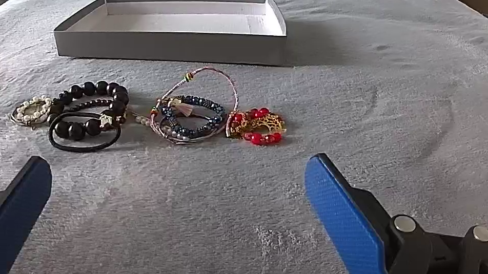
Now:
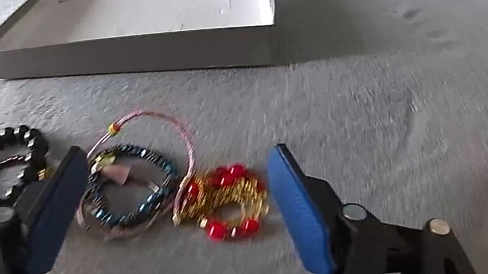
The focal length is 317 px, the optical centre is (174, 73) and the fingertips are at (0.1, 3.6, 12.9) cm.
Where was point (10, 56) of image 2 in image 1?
[84, 36]
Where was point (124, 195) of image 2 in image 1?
[189, 122]
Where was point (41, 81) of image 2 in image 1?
[107, 60]
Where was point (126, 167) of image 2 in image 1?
[190, 107]
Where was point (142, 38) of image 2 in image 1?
[191, 35]
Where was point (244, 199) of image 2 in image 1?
[270, 124]
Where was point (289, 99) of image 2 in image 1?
[294, 83]
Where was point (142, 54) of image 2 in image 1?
[190, 47]
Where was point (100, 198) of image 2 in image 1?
[174, 122]
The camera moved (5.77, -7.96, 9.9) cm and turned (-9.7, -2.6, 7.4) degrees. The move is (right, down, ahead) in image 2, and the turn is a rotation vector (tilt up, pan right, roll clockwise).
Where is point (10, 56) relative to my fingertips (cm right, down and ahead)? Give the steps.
Match in image 1: (84, 36)
Lens distortion: too large to triangulate
Depth by eye ≈ 27.8 cm
Right of the camera ≈ -16.0 cm
Down from the camera ≈ -1.6 cm
Offset = (right, down, depth) - fingertips = (-16.0, -1.6, 27.8) - (0.1, 3.6, 12.9) = (-16.1, -5.2, 14.9) cm
Between the fingers? no
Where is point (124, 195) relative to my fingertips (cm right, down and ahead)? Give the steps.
Match in image 1: (189, 122)
Lens distortion: small
With the camera's turn undone = (189, 122) rotated by (9.7, 2.6, -7.4) degrees = (206, 65)
Disparity in y = 65 - 195 = -130 px
Pixels from centre = 65 - 73 = -8 px
Depth = (focal length * move down - pixels from centre * move ahead) / disparity = (317 * (-7.96) - (-8) * 9.9) / (-130) = (-2523.32 - (-79.2)) / (-130) = -2444.12 / (-130) = 18.8 cm
Right of the camera ≈ -3.2 cm
Down from the camera ≈ 7.8 cm
Offset = (right, down, depth) - fingertips = (-3.2, 7.8, 18.8) - (0.1, 3.6, 12.9) = (-3.3, 4.2, 5.9) cm
Between the fingers? no
